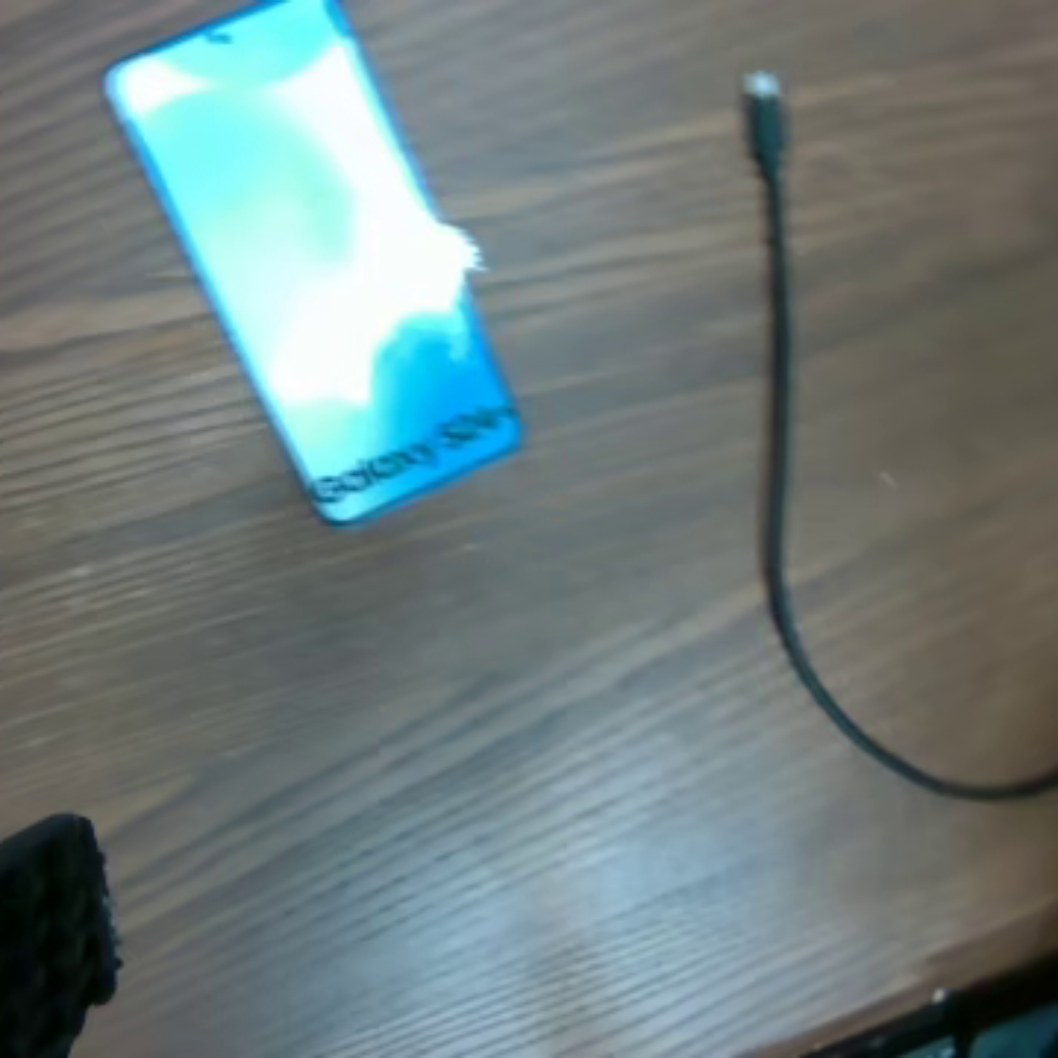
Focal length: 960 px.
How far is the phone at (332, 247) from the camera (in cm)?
30.7
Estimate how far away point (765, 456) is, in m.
0.351
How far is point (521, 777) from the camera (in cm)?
35.8
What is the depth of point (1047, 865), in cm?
40.6
